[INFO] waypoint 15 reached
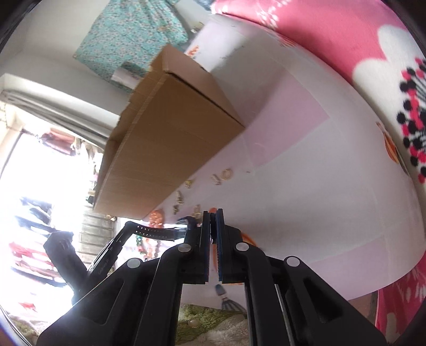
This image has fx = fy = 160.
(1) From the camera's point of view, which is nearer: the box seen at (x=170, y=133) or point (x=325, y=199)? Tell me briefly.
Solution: Point (x=325, y=199), it seems.
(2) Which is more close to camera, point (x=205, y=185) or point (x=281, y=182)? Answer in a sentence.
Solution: Point (x=281, y=182) is in front.
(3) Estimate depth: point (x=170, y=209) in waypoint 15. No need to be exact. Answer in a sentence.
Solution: I'd say 0.26 metres.
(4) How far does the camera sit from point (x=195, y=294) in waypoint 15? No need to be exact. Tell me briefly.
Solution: Maybe 0.17 metres.
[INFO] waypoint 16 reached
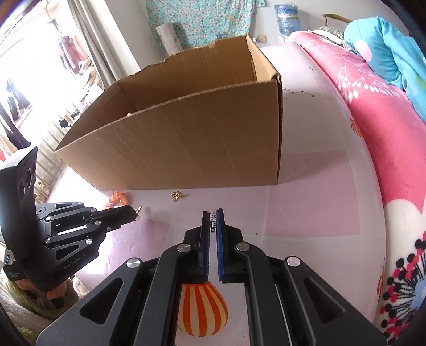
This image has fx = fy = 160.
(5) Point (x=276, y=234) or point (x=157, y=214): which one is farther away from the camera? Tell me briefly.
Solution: point (x=157, y=214)
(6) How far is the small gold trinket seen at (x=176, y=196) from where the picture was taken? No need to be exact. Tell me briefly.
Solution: Estimated at 0.19 metres.
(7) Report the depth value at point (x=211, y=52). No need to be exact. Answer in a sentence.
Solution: It's 0.23 metres away.
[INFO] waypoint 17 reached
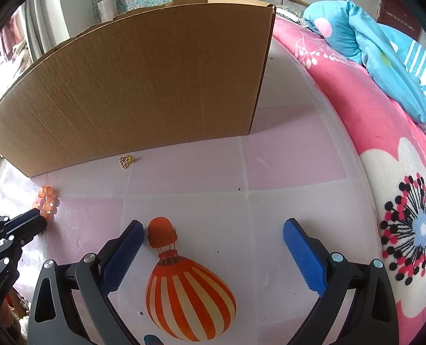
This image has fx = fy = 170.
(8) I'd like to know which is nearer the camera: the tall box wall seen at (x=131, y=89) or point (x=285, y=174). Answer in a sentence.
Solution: That's the tall box wall seen at (x=131, y=89).
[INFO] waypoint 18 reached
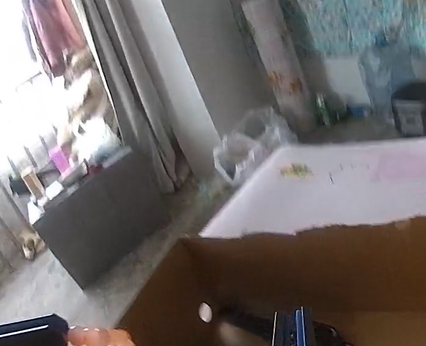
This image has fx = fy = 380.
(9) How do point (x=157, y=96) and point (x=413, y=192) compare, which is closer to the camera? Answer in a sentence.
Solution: That would be point (x=413, y=192).
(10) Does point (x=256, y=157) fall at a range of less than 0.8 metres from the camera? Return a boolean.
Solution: False
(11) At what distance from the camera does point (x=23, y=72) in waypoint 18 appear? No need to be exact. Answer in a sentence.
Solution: I'd estimate 2.34 metres.
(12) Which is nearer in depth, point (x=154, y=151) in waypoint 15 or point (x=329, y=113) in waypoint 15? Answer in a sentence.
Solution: Point (x=329, y=113) in waypoint 15 is closer to the camera.
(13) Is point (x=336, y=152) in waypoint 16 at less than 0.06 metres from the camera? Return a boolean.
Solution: False
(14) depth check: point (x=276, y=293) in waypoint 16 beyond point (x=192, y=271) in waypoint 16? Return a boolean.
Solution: False
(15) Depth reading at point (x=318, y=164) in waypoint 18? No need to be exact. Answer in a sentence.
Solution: The depth is 0.65 metres.
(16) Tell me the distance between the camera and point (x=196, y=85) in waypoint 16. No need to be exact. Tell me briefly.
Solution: 0.29 metres from the camera.
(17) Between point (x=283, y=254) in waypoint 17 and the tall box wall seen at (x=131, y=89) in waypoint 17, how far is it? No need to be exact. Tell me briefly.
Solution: Roughly 0.15 metres.
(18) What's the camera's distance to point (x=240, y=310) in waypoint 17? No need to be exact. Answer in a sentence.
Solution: The depth is 0.08 metres.
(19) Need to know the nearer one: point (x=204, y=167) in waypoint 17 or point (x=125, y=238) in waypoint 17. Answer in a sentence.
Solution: That's point (x=125, y=238) in waypoint 17.
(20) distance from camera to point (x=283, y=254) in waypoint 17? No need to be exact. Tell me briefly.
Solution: Looks like 0.10 metres.
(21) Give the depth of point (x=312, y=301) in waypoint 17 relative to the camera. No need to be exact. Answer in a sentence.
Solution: I'd say 0.08 metres.
